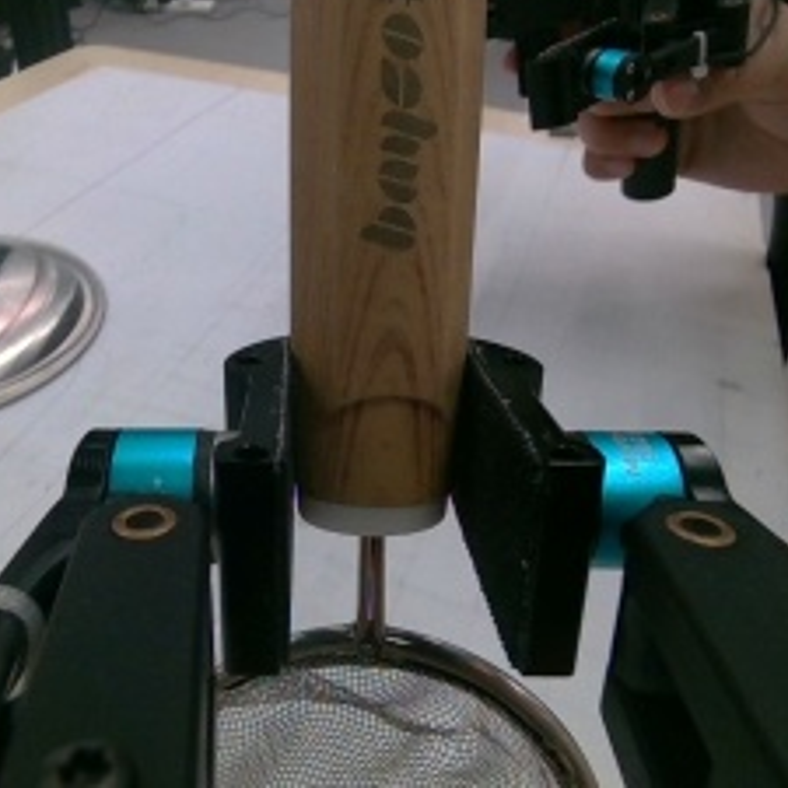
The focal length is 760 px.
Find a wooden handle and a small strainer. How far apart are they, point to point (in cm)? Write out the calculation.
Wooden handle: pixel (386, 1), depth ≈ 7.8 cm
Small strainer: pixel (386, 709), depth ≈ 9.3 cm
Difference in the image plane ≈ 8.0 cm
Depth difference = 9.3 - 7.8 = 1.5 cm
Distance = √(difference in the image plane² + depth difference²) = √(8.0² + 1.5²) = 8.1 cm
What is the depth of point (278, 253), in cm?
40.1
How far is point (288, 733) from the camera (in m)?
0.10
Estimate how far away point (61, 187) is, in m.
0.45
